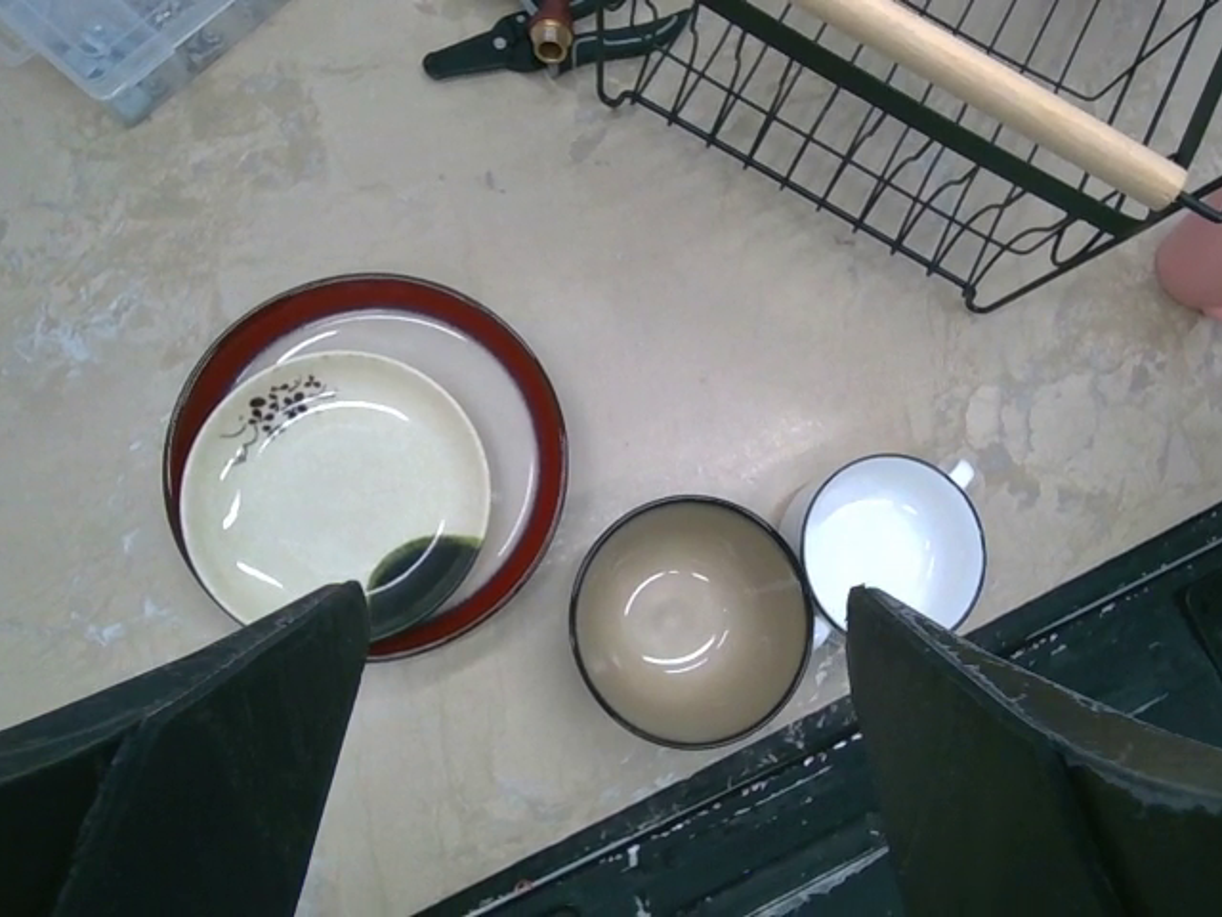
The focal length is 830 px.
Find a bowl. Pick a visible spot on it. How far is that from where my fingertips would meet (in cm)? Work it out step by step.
Where the fingertips would meet: at (603, 599), depth ~ 14.8 cm
Bowl: at (692, 602), depth ~ 47.1 cm
Forward = object depth - fingertip depth = 47.1 - 14.8 = 32.3 cm
Right of the fingertips ~ 3.5 cm
Down from the fingertips ~ 5.6 cm
Total distance = sqrt(forward**2 + right**2 + down**2) = sqrt(32.3**2 + 3.5**2 + 5.6**2) = 33.0 cm
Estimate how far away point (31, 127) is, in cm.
46.9
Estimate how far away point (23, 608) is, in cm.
42.2
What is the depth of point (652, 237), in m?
0.514
